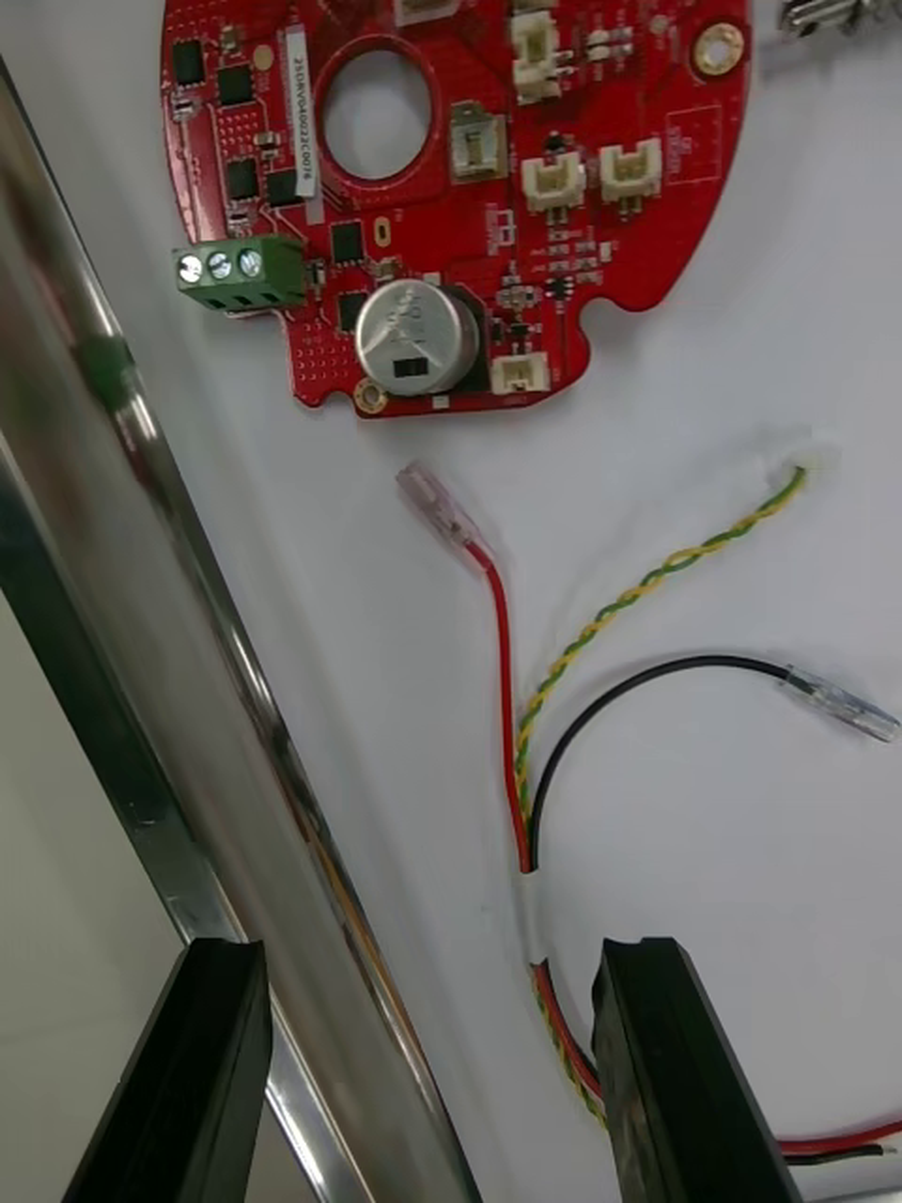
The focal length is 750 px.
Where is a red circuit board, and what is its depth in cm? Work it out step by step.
Location: (451, 188)
Opposite edges: (179, 209), (715, 209)
Size in pixels = 715 - 179 = 536 px
Physical size: about 8.5 cm
Distance from the camera = focal length * physical size / size in pixels = 750 * 8.5 / 536 = 11.9 cm
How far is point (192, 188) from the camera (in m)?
0.122
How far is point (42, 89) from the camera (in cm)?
12.1
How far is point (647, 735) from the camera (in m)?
0.144
